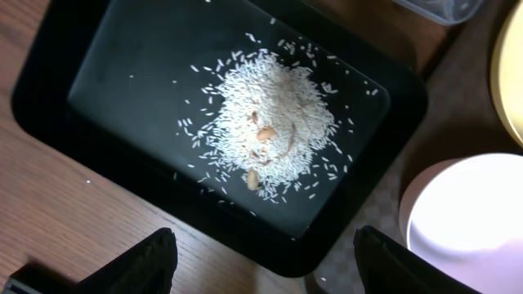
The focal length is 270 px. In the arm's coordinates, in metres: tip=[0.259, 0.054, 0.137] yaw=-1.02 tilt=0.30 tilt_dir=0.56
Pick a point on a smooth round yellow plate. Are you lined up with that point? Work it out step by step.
Smooth round yellow plate: pixel (507, 56)
Going straight down, the gripper lands at: (263, 163)
Error right in the picture ≈ 0.195 m
Error up in the picture ≈ 0.089 m
Picture right, in the arm's axes = (cos(yaw), sin(yaw)) = (cos(-1.02), sin(-1.02)) = (0.523, -0.852)
Picture up, in the arm's axes = (-sin(yaw), cos(yaw)) = (0.852, 0.523)
Move = error right * picture right + error up * picture up = 0.195 * (0.523, -0.852) + 0.089 * (0.852, 0.523) = (0.178, -0.120) m
Target = tip + move = (0.259, 0.054) + (0.178, -0.120) = (0.437, -0.066) m
Length of the move = sqrt(0.178^2 + (-0.120)^2) = 0.215 m
Lined up (within 0.02 m)? 0.215 >= 0.02, so no
